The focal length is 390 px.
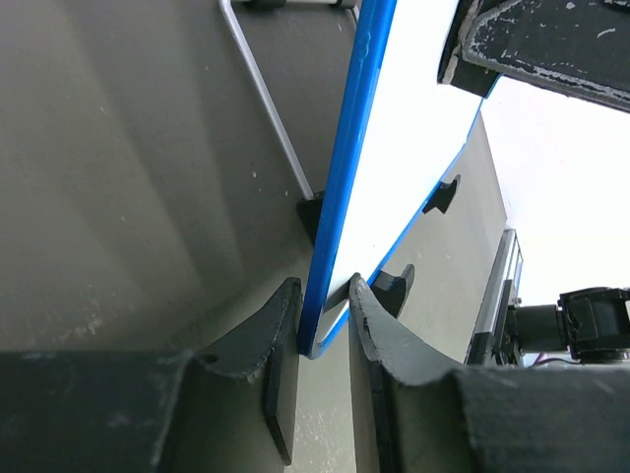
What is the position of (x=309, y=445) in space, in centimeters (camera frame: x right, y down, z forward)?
(-0.5, 9.1, 16.7)

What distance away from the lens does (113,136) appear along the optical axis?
11.7 centimetres

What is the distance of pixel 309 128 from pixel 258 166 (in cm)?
5.4

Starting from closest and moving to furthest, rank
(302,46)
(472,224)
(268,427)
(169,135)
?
(268,427) < (169,135) < (302,46) < (472,224)

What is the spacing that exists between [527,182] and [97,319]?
31.27 inches

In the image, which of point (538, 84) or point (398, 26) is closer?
point (398, 26)

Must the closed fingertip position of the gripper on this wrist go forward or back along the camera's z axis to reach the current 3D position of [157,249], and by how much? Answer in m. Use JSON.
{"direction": "back", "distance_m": 0.026}

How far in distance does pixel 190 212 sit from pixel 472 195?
0.461 m

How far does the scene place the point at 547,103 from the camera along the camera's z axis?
0.669 metres

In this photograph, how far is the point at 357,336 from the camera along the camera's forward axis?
93mm

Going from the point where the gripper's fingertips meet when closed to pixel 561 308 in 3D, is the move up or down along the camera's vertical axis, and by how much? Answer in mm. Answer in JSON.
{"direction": "down", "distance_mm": 72}

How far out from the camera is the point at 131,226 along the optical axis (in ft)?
0.384

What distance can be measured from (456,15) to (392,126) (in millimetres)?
49

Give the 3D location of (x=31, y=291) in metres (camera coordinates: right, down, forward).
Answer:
(-0.071, 0.013, 0.093)

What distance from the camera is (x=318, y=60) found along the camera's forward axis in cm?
23.1

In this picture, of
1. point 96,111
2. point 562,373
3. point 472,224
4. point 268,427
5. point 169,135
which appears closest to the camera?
point 562,373

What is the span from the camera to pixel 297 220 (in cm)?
18.8

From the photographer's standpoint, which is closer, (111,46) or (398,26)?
(398,26)

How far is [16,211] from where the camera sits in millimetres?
93

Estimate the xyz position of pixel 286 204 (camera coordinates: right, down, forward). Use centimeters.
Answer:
(-1.6, -1.6, 18.3)

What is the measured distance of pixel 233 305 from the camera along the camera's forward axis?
0.146 meters

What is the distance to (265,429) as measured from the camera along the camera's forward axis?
0.066 metres

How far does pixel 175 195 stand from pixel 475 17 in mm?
113

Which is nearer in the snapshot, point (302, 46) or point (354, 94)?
point (354, 94)

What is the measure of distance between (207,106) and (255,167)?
0.032m

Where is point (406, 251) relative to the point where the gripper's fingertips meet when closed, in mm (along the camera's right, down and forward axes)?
(64, -8, 142)

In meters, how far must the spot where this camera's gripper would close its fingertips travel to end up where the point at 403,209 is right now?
0.060
